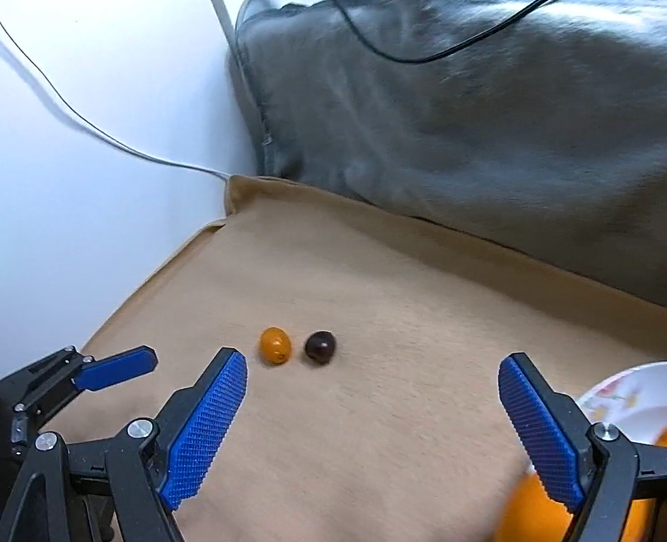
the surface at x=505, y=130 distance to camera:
18.6 cm.
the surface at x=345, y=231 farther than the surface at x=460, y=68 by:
16.1 cm.
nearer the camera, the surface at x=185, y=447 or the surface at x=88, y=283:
The surface at x=185, y=447.
